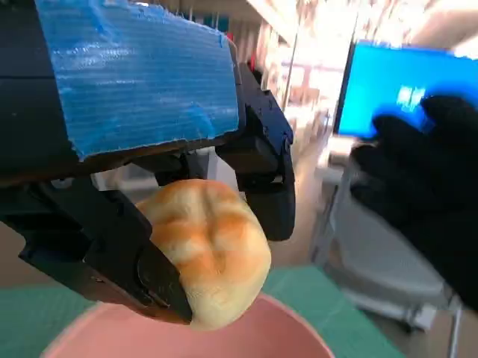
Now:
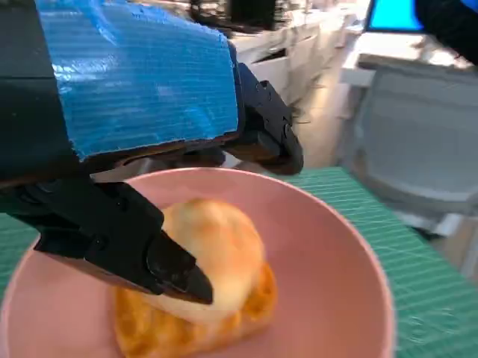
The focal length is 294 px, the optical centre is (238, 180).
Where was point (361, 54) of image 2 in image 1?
[331, 151]
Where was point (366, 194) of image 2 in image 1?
[338, 295]
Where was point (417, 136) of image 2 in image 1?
[385, 230]
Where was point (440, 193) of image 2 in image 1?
[412, 285]
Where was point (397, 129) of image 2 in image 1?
[367, 223]
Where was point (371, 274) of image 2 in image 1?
out of view
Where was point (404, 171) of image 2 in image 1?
[376, 262]
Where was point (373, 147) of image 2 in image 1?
[346, 238]
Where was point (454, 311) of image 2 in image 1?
out of view
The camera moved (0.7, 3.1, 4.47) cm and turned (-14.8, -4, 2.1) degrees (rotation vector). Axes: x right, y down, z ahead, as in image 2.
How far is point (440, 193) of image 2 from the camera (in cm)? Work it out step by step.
Match in image 1: (412, 285)
Lens distortion: small
With the camera's turn undone = (412, 285) rotated by (14.8, 4, -2.1) degrees = (433, 201)
Parallax in y = 201 - 193 = 8 px, too small to triangulate
Estimated depth ≈ 89.1 cm
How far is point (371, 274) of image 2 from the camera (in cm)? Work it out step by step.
Match in image 1: out of view, so can't triangulate
Estimated depth ≈ 16.9 cm
